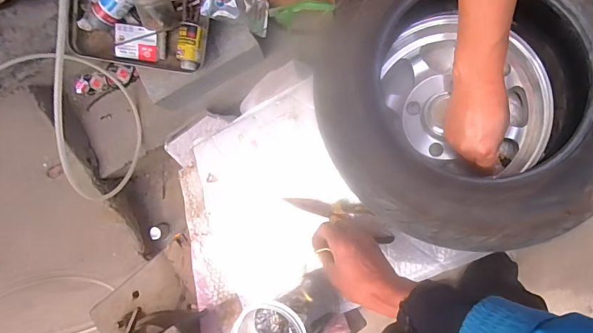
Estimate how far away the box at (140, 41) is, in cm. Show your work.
Edges: (114, 42), (158, 42)
Real size ≈ 11.6 cm
Size in pixels = 158 - 114 = 44 px
Focal length ≈ 400 px
Depth = focal length × real size / size in pixels = 400 × 11.6 / 44 = 105.5 cm
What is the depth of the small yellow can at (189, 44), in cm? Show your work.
Edges: (191, 22), (187, 70)
Real size ≈ 12.3 cm
Size in pixels = √((191 - 187)² + (70 - 22)²) = 48 px
Depth = focal length × real size / size in pixels = 400 × 12.3 / 48 = 102.5 cm
